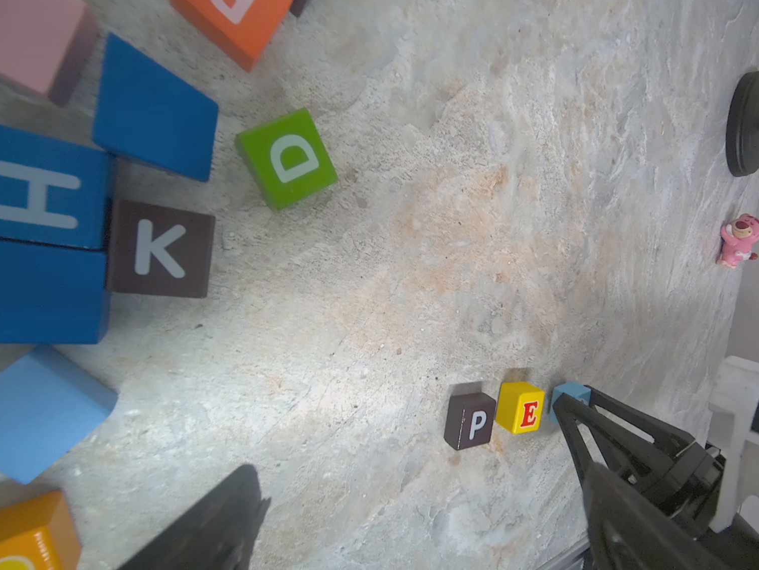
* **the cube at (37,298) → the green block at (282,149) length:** 3 inches
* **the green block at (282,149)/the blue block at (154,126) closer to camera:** the blue block
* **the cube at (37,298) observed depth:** 4 inches
